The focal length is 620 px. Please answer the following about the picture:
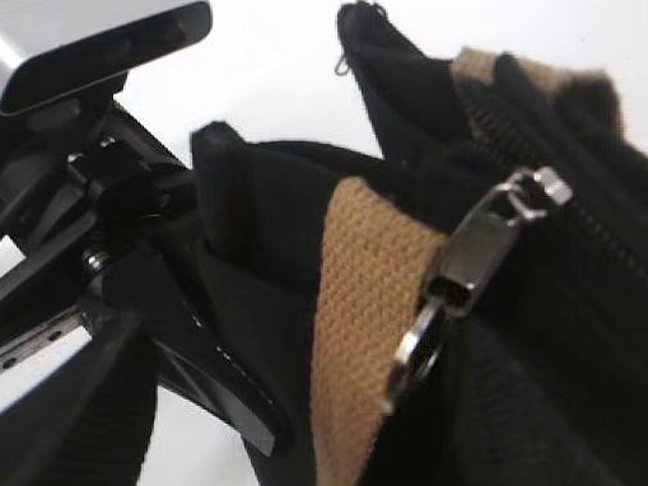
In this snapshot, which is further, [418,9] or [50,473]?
[418,9]

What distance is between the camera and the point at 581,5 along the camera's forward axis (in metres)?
0.395

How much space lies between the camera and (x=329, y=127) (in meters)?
0.425

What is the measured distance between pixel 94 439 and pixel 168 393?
0.256 metres

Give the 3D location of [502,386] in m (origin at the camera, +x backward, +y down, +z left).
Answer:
(-0.089, 0.020, -0.025)

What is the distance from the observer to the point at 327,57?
482mm

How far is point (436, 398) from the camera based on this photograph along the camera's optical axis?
0.103 m

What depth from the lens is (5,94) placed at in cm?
17.0

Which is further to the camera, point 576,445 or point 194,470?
point 194,470

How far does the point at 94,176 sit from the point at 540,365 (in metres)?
0.156

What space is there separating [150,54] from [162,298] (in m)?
0.080

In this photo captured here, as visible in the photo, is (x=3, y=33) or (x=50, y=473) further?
(x=3, y=33)

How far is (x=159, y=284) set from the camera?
19.1cm

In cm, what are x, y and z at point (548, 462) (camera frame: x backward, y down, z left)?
(-7.8, 2.7, -2.7)

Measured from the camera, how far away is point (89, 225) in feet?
0.651

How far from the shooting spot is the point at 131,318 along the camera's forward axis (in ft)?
0.376

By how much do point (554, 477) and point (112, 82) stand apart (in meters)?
0.197

